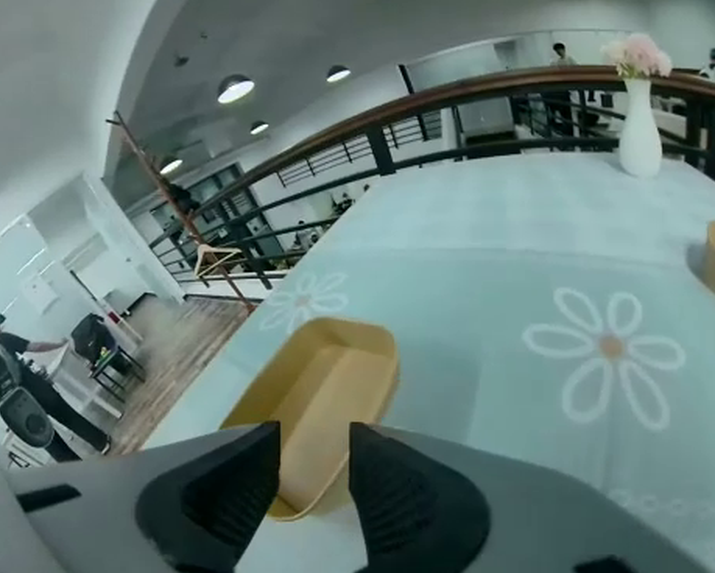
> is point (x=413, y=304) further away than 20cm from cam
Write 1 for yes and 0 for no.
1
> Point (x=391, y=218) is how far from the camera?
Estimated at 49.0cm.
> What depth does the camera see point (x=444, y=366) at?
20.1cm.
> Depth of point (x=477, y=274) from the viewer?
Depth: 28.0cm.
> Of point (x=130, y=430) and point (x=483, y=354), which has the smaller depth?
That's point (x=483, y=354).
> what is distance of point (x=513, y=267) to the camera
26.9cm from the camera.
